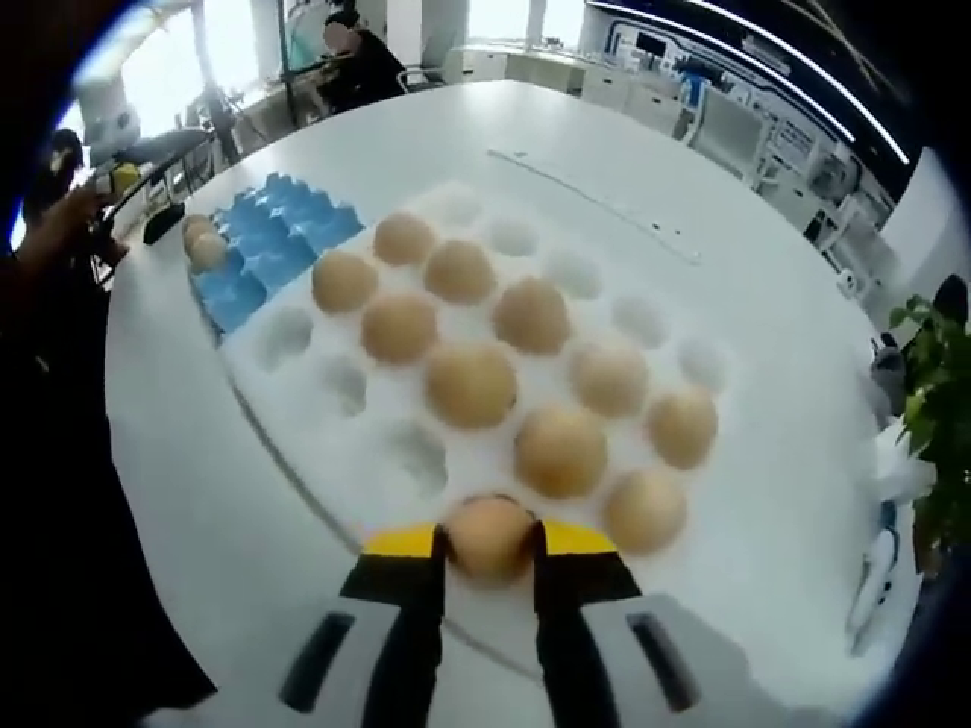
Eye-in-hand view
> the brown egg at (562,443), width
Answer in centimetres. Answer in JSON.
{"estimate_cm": 4.0}
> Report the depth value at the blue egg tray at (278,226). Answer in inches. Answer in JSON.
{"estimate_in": 8.3}
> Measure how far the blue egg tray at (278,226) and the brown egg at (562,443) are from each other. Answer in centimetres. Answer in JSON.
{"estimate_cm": 27.8}
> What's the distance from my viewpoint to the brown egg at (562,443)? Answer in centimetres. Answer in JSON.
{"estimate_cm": 13.0}
